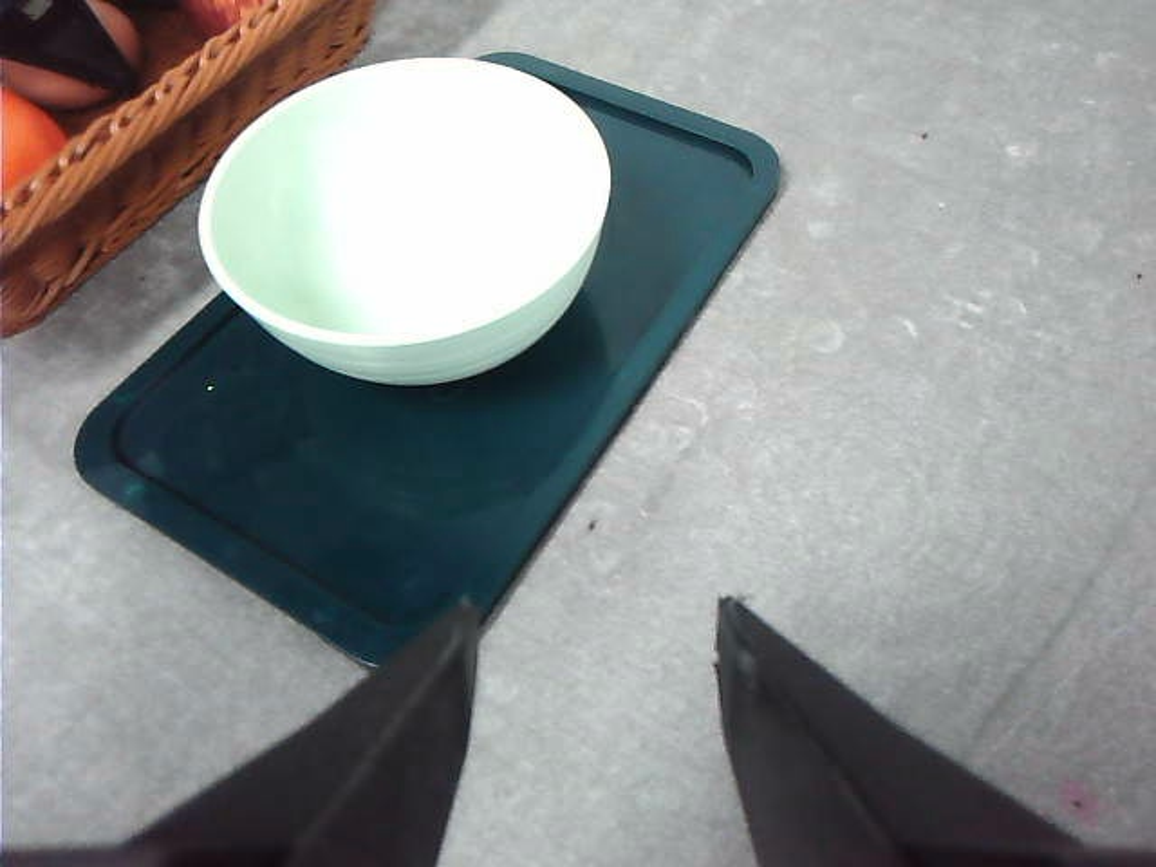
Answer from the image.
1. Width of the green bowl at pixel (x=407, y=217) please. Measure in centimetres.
12.6 centimetres.
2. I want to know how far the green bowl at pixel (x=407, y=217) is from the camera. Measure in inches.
12.5 inches.
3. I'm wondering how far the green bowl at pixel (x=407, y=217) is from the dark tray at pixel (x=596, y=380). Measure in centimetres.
10.0 centimetres.
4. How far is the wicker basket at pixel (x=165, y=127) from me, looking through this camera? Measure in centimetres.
30.0 centimetres.
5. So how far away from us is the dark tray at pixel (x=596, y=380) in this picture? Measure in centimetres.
29.7 centimetres.
